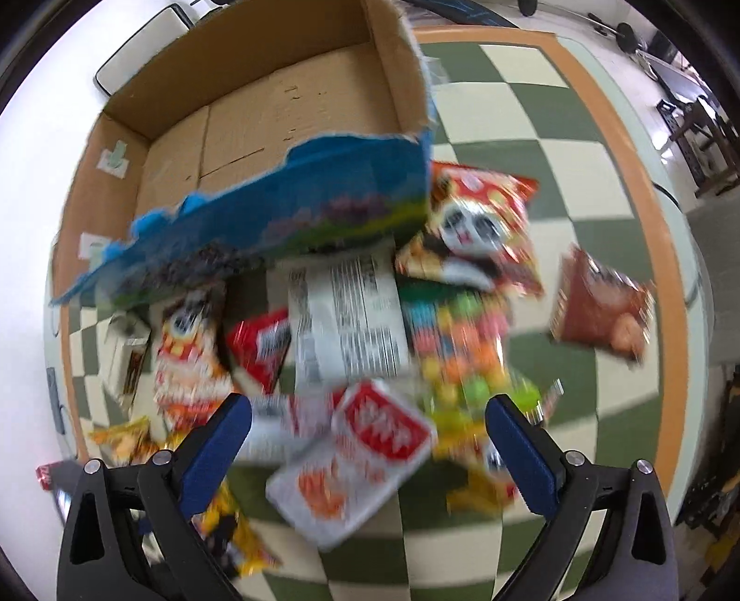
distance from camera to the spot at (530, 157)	178mm
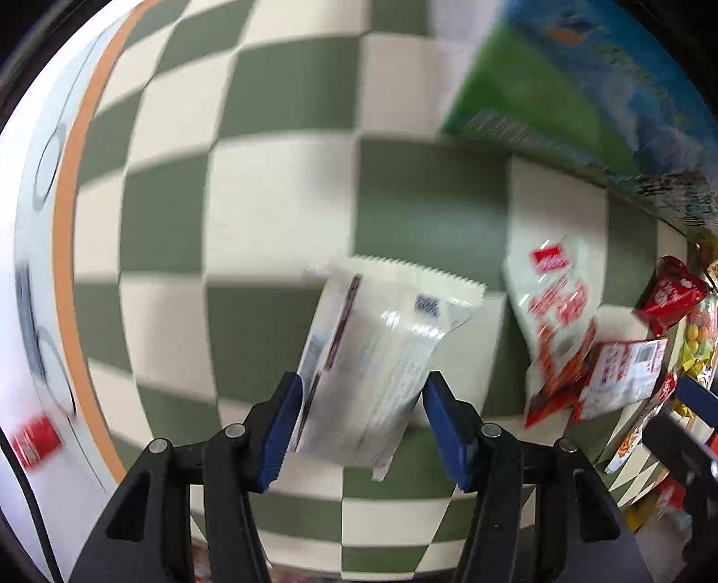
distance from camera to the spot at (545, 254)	116mm
